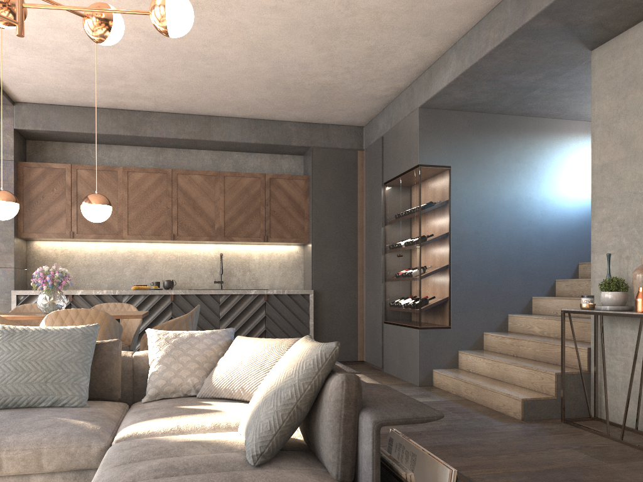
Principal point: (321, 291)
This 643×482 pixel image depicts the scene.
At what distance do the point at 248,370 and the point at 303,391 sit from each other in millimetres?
1035

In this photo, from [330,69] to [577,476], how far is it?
4104mm

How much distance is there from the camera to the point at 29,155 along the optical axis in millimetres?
6652

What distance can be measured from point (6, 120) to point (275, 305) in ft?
12.0

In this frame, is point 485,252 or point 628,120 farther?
point 485,252

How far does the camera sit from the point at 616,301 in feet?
11.9

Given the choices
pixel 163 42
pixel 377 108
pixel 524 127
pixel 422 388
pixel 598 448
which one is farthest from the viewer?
pixel 377 108

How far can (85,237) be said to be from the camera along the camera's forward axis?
648 cm

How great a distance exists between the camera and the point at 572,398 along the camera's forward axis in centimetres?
416

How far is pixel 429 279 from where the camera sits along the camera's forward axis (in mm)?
5501

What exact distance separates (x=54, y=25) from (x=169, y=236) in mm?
2738

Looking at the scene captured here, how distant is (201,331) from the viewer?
324 cm

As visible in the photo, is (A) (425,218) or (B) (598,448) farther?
(A) (425,218)

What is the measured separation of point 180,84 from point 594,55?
3809 millimetres

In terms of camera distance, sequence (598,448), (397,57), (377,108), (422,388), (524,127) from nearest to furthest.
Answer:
(598,448) < (397,57) < (422,388) < (524,127) < (377,108)

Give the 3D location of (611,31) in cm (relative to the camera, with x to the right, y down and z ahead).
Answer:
(202, -181, 386)

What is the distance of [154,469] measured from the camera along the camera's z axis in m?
1.81

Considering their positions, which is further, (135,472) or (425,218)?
(425,218)

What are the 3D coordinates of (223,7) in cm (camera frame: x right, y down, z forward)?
(-72, -211, 411)

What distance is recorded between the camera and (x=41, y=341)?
2.86 meters

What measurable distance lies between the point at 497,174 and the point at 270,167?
3.01m

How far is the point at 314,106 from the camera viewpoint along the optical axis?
634 cm

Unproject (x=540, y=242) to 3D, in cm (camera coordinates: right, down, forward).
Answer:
(229, -51, 580)
